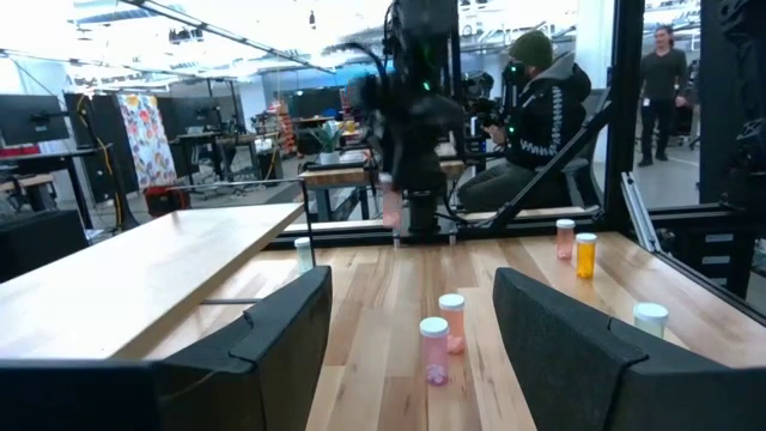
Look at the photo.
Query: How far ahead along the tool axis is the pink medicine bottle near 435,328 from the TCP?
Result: I'd say 20.6 centimeters.
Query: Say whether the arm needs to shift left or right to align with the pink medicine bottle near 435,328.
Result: The pink medicine bottle near 435,328? right.
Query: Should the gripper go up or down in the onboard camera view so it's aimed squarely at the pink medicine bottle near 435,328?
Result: Down, toward the pink medicine bottle near 435,328.
